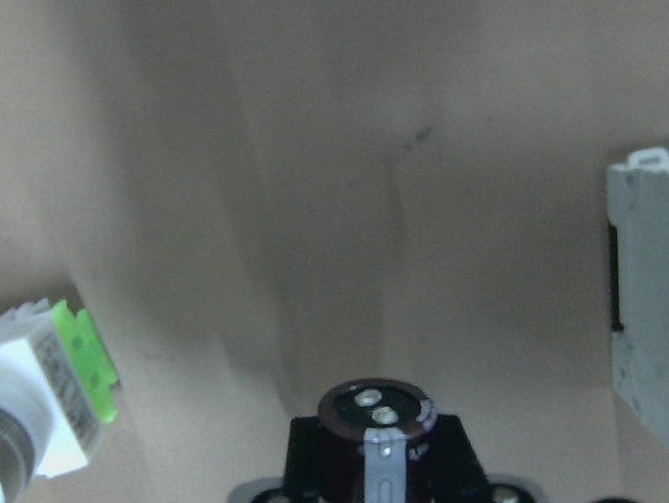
The scene depth at point (436, 382) is 18.3 cm.
In camera coordinates, point (332, 186) has a depth of 16.3 cm.
Between point (414, 483) and point (200, 224), the one closer to the camera is point (414, 483).
